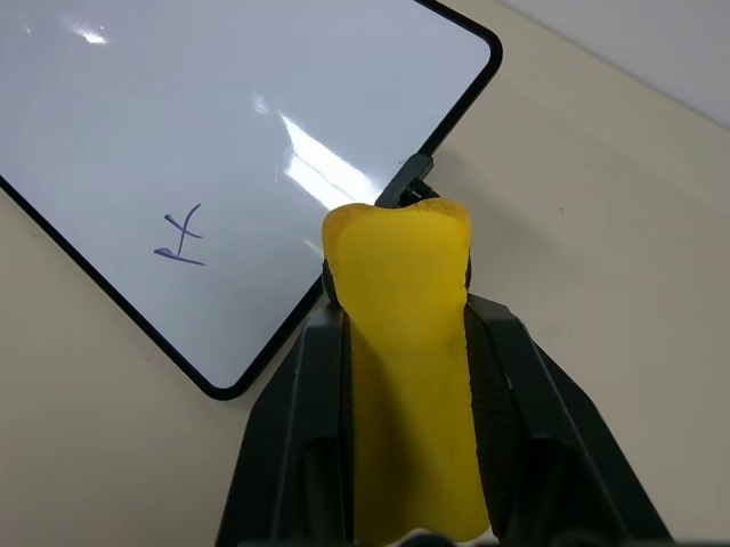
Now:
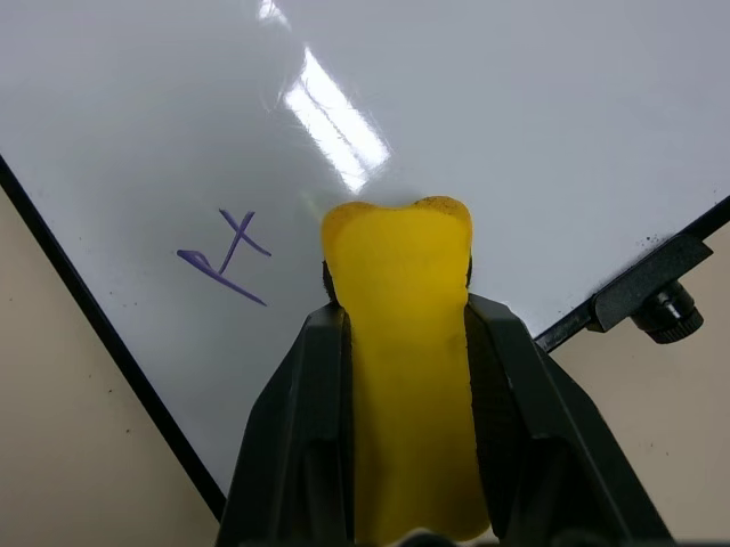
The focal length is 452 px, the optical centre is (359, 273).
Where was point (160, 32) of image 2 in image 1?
[126, 139]
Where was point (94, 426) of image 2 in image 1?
[129, 363]
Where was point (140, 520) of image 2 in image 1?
[163, 408]
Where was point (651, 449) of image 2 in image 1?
hidden
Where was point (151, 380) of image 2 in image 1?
[156, 330]
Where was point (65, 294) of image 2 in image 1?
[103, 297]
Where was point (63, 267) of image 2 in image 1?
[99, 281]
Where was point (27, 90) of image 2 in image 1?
[65, 192]
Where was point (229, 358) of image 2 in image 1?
[196, 305]
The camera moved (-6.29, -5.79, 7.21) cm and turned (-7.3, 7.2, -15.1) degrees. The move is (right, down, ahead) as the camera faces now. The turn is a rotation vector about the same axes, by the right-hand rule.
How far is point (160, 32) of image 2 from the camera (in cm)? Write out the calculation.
Same point in image 1: (126, 139)
Lens distortion: small
Corrected for the turn = (126, 139) rotated by (7.3, -7.2, 15.1) degrees = (91, -12)
Disparity in x = 91 - 160 = -69 px
Pixels from centre = 91 - 359 = -268 px
Depth = (focal length * move right - pixels from centre * move ahead) / disparity = (452 * (-6.29) - (-268) * 7.21) / (-69) = (-2843.08 - (-1932.28)) / (-69) = -910.8 / (-69) = 13.2 cm
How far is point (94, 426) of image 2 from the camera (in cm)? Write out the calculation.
Same point in image 1: (129, 363)
Lens distortion: small
Corrected for the turn = (129, 363) rotated by (7.3, -7.2, 15.1) degrees = (46, 235)
Disparity in y = 235 - 426 = -191 px
Pixels from centre = 235 - 273 = -38 px
Depth = (focal length * move down - pixels from centre * move ahead) / disparity = (452 * (-5.79) - (-38) * 7.21) / (-191) = (-2617.08 - (-273.98)) / (-191) = -2343.1 / (-191) = 12.3 cm
